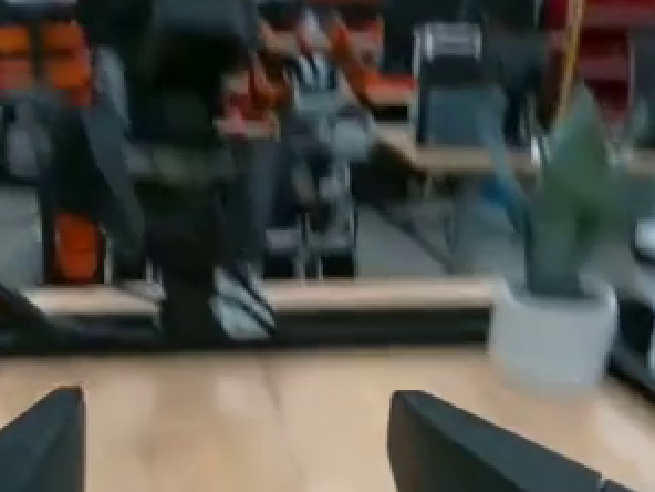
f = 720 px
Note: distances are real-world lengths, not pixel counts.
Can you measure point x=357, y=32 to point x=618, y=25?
114.7 inches
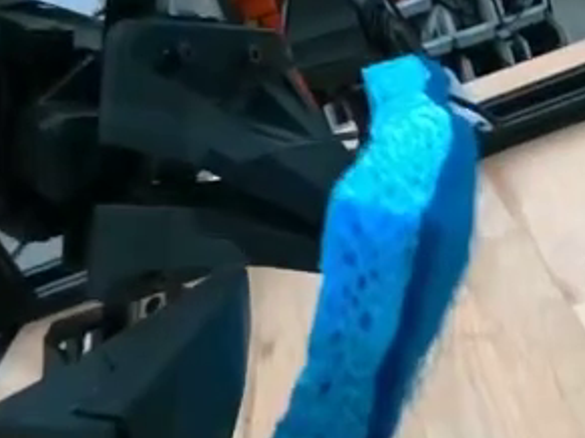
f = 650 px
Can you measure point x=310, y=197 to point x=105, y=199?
2.5 inches
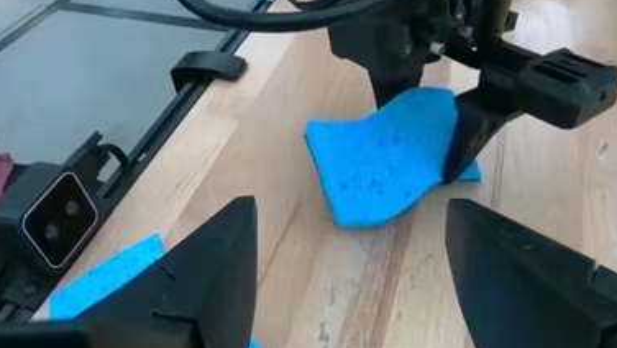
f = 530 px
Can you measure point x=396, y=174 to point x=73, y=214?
7.5 inches
